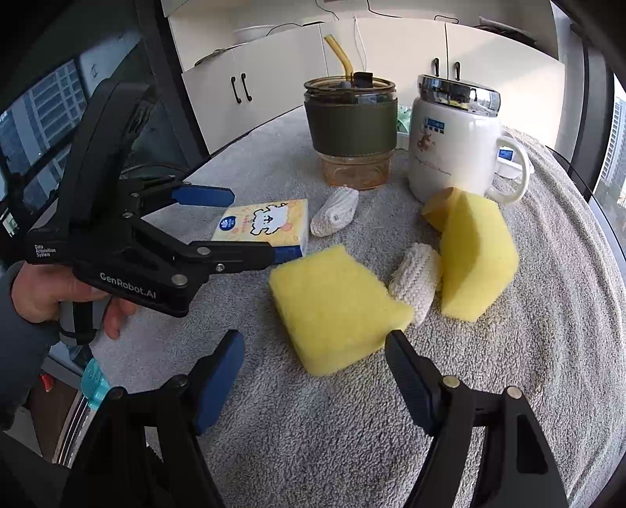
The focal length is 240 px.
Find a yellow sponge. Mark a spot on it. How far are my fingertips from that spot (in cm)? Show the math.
Where the fingertips would meet: at (315, 337), depth ≈ 12.9 cm
Yellow sponge: at (337, 313), depth ≈ 11.9 cm
Ahead = object depth - fingertip depth = 11.9 - 12.9 = -1.0 cm
Right of the fingertips ≈ 1.1 cm
Down from the fingertips ≈ -1.5 cm
Total distance = √(ahead² + right² + down²) = √((-1.0)² + 1.1² + (-1.5)²) = 2.1 cm
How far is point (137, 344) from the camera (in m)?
0.152
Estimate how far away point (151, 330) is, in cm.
15.9
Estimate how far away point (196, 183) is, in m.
0.320
